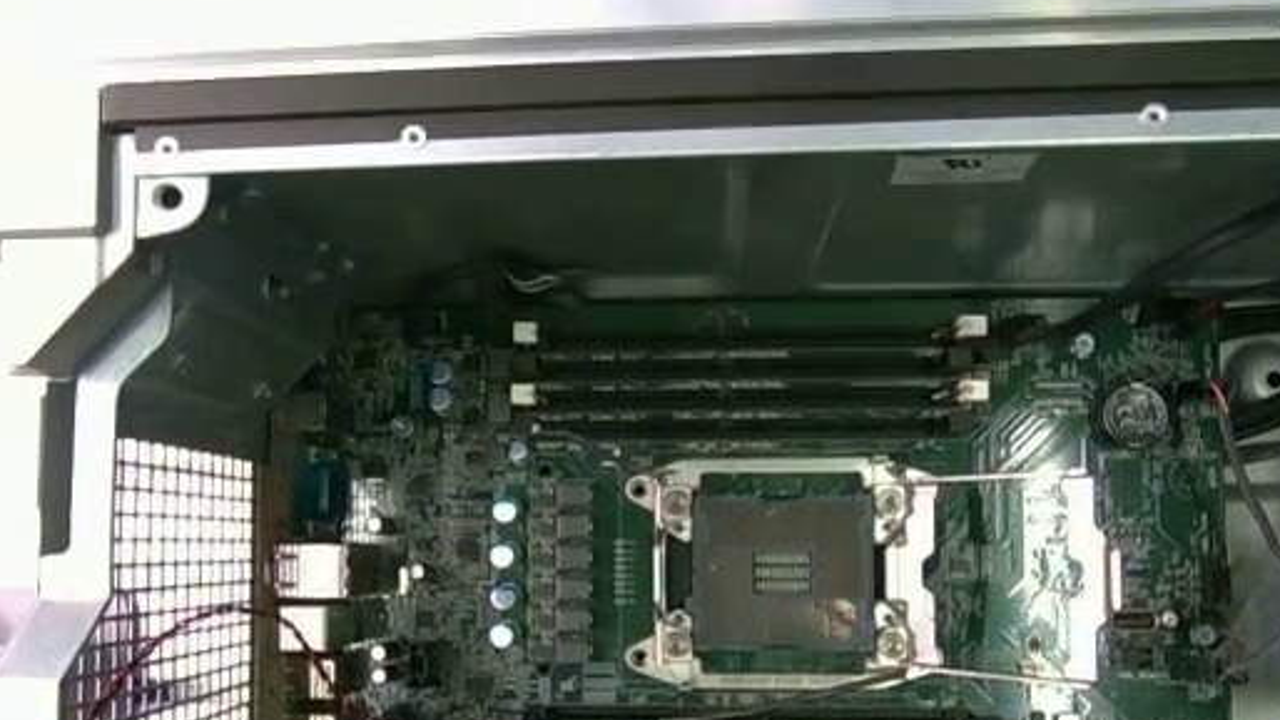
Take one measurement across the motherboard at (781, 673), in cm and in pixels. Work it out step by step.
Actual size ≈ 28.7 cm
Endpoints: (333, 662), (1225, 685)
Size in the image = √((1225 - 333)² + (685 - 662)²) = 892 px
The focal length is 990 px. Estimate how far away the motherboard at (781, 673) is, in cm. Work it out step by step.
Distance = focal length · actual size / size in the image = 990 · 28.7 / 892 = 31.9 cm
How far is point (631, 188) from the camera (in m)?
0.21
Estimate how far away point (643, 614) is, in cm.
32.5
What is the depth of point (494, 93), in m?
0.19
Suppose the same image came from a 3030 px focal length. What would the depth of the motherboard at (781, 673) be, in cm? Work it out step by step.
Distance = focal length · actual size / size in the image = 3030 · 28.7 / 892 = 97.5 cm
